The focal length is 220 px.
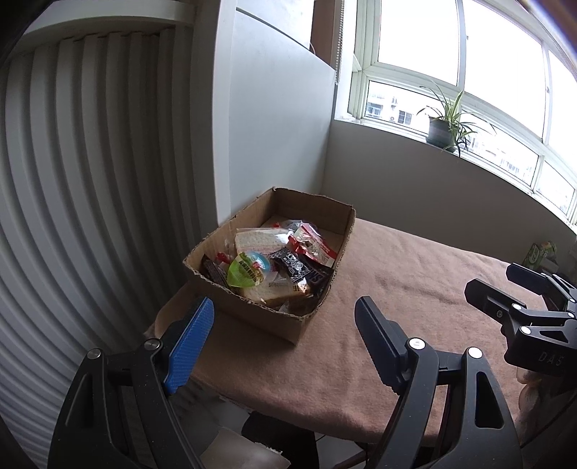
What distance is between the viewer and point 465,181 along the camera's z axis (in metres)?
0.618

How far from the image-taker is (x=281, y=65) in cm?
32.6

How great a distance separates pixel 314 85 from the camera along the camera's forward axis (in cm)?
49.9

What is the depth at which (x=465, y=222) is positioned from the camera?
68.6 centimetres

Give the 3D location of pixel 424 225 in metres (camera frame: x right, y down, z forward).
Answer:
(0.574, -0.061, 0.780)

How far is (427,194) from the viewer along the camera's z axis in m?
0.718

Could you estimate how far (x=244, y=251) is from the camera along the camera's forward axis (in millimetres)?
275

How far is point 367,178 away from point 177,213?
706 millimetres

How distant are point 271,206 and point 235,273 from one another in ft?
0.740

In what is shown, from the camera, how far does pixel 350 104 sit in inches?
48.29

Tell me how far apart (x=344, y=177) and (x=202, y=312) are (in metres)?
0.844

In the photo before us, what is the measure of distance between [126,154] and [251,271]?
262 mm

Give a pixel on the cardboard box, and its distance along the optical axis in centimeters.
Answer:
(269, 260), 26.9 centimeters

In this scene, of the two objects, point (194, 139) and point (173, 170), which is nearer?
point (194, 139)

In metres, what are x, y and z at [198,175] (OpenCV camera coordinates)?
(-0.121, -0.091, 0.287)

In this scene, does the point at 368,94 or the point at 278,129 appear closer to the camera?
the point at 278,129

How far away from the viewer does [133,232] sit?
0.315 meters

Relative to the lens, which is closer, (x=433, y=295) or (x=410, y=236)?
(x=433, y=295)
